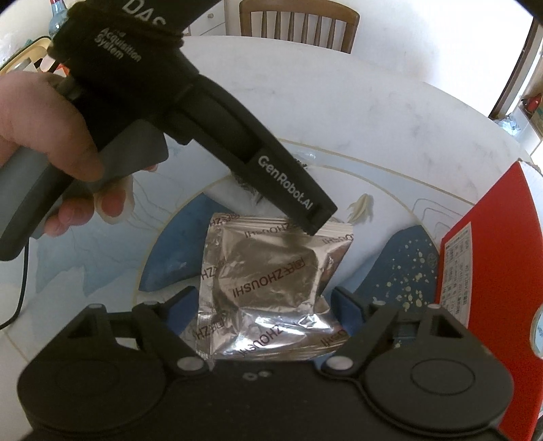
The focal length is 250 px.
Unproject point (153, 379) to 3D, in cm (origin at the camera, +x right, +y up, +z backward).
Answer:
(-2.6, -3.4, -4.7)

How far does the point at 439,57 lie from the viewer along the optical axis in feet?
2.470

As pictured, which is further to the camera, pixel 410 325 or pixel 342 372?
pixel 410 325

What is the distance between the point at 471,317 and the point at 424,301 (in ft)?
0.173

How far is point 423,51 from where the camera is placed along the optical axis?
0.769 metres

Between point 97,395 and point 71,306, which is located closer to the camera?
point 97,395

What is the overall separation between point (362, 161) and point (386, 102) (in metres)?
0.153

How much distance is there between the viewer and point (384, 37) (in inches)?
31.34

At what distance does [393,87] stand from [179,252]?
400 mm

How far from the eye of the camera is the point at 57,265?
16.5 centimetres

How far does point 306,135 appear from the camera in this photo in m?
0.246

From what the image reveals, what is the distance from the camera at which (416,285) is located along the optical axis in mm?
170

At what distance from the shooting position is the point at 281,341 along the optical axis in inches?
4.81

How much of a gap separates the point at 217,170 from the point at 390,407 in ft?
0.695

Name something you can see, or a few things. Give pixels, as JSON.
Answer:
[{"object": "silver foil pouch", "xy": [271, 281]}]

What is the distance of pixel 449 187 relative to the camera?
0.728 ft

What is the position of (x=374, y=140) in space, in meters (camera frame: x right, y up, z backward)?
(0.120, 0.104, -0.249)

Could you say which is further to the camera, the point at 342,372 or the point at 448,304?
the point at 448,304
